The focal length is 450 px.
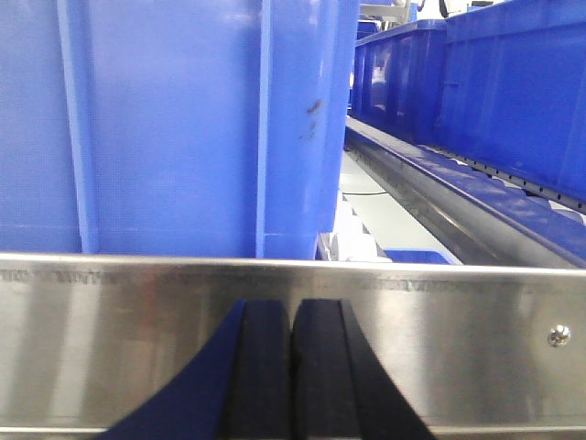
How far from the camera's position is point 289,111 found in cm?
19.1

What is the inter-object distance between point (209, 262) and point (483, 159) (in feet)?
1.216

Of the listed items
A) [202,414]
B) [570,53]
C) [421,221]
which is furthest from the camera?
[421,221]

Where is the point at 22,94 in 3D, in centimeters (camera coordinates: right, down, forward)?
(-10.4, -4.2, 18.1)

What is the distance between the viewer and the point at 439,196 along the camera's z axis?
1.439ft

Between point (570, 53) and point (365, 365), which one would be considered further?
point (570, 53)

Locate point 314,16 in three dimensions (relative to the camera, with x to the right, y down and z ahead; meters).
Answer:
(0.013, -0.072, 0.177)

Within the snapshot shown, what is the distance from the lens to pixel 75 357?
182 mm

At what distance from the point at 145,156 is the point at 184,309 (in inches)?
2.59

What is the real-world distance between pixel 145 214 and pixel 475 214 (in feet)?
0.882

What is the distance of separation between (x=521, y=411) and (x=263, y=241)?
5.44 inches

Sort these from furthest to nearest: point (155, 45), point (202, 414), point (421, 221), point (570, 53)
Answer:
point (421, 221) > point (570, 53) > point (155, 45) > point (202, 414)

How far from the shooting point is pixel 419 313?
18.7 cm

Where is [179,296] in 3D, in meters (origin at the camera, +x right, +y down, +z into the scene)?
(-0.042, 0.039, 0.182)

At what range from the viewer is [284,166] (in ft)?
0.650

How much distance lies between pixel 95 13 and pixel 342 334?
148 mm

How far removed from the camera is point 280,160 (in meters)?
0.197

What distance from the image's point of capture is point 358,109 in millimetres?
884

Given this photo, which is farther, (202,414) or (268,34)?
(268,34)

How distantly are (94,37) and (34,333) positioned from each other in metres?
0.119

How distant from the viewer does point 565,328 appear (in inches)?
7.64

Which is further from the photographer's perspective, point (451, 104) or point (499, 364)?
point (451, 104)

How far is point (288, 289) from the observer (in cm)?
18.6
